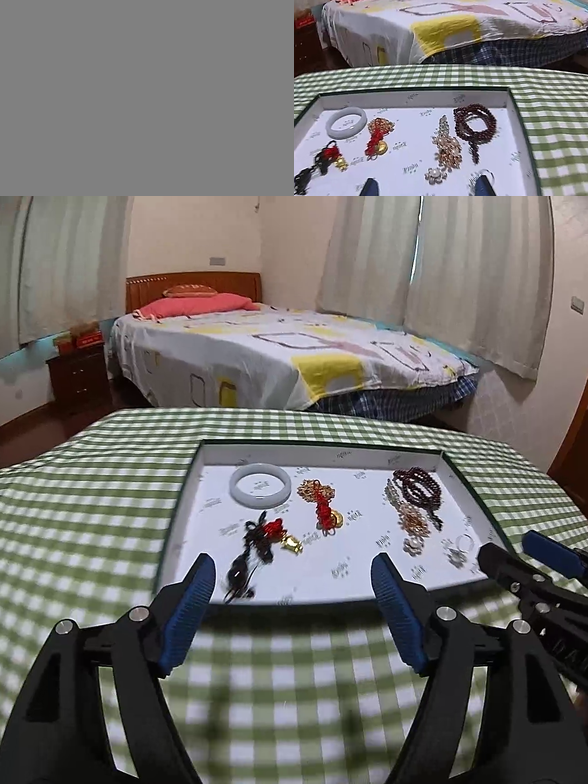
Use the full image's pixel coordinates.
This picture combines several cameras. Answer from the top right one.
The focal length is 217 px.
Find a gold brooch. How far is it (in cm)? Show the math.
Location: (447, 147)
Endpoints: (436, 145), (459, 141)
Span in pixels = √((459 − 436)² + (145 − 141)²) = 23 px
True span ≈ 2.9 cm
Depth = focal length × true span / span in pixels = 217 × 2.9 / 23 = 27.4 cm
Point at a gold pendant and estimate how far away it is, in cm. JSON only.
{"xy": [342, 163], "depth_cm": 26.2}
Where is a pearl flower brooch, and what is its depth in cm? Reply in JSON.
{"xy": [434, 174], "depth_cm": 23.8}
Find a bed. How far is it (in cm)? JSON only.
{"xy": [459, 22], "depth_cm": 55.2}
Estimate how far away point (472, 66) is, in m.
0.49
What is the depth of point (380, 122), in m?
0.31
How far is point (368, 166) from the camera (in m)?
0.26
